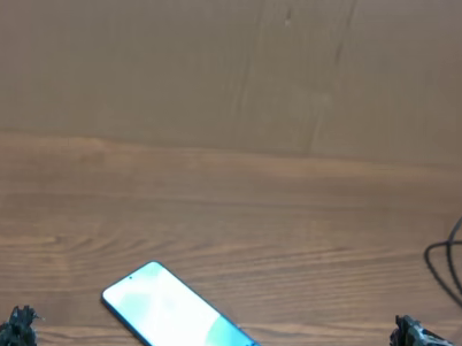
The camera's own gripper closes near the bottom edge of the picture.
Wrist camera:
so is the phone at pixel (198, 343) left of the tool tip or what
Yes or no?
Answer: Yes
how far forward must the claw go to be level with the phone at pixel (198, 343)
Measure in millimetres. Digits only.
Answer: 185
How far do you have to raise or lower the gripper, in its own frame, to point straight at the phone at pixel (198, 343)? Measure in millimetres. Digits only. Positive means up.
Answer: -193
